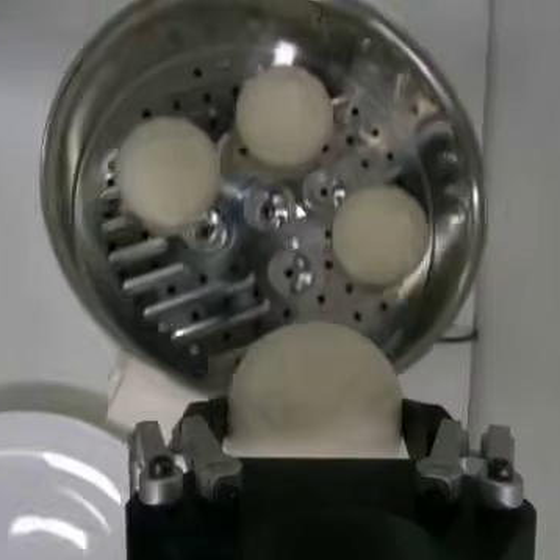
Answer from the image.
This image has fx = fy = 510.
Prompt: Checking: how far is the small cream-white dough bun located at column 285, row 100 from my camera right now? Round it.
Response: approximately 38 centimetres

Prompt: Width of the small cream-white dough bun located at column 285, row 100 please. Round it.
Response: approximately 7 centimetres

